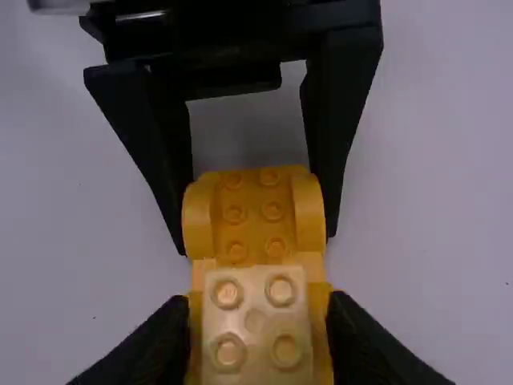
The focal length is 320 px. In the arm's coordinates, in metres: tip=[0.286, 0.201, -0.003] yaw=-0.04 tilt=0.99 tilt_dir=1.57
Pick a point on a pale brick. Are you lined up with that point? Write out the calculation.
Pale brick: pixel (255, 322)
Where the gripper would land if lowered vertically: (260, 312)
Offset right in the picture ≈ -0.002 m
Offset up in the picture ≈ -0.003 m
Picture right, in the arm's axes = (cos(yaw), sin(yaw)) = (cos(-0.04), sin(-0.04)) = (0.999, -0.040)
Picture up, in the arm's axes = (-sin(yaw), cos(yaw)) = (0.040, 0.999)
Move = offset right × picture right + offset up × picture up = -0.002 × (0.999, -0.040) + (-0.003) × (0.040, 0.999) = (-0.002, -0.003) m
New position = tip + move = (0.286, 0.201) + (-0.002, -0.003) = (0.284, 0.198) m
Length of the move = √((-0.002)² + (-0.003)²) = 0.004 m
Lined up (within 0.02 m)? 0.004 < 0.02, so yes
